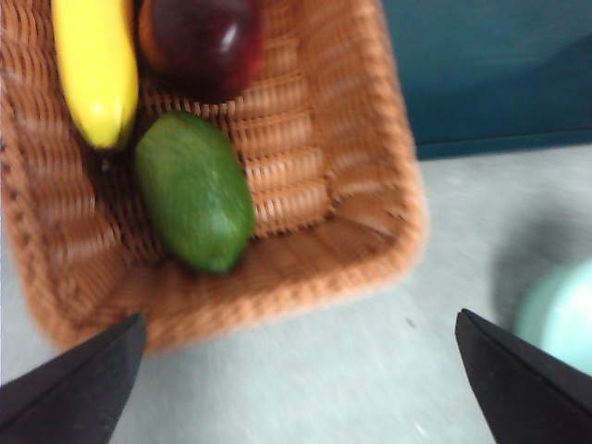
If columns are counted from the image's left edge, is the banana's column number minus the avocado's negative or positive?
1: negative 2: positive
1
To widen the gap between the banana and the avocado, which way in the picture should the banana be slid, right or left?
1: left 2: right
1
